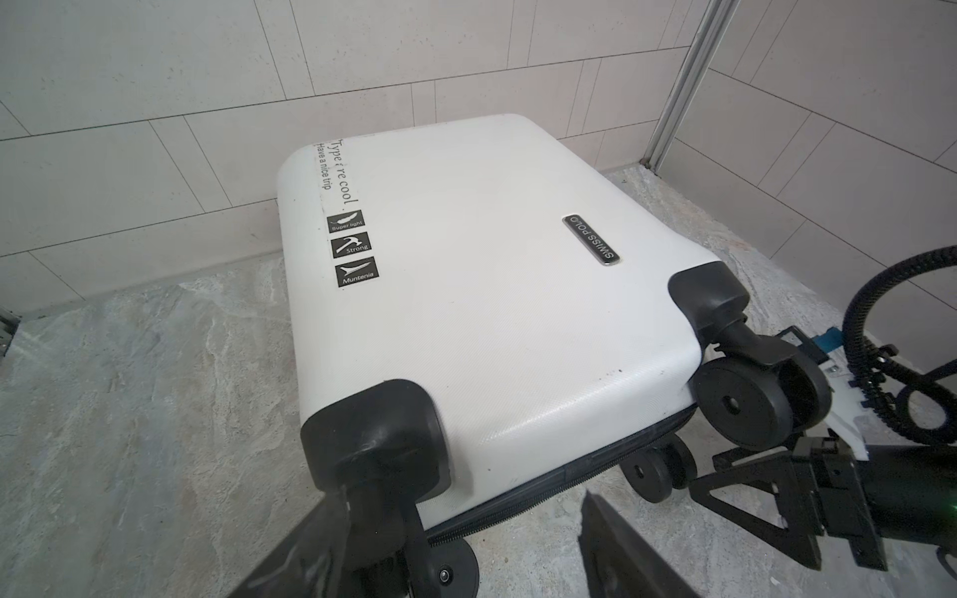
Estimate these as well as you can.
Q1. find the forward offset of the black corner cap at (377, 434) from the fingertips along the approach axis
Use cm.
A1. Estimated 5.4 cm.

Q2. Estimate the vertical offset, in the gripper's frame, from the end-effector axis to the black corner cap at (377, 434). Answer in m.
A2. Move the gripper 0.026 m down.

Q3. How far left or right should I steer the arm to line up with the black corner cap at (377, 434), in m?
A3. About 0.038 m left, I think.

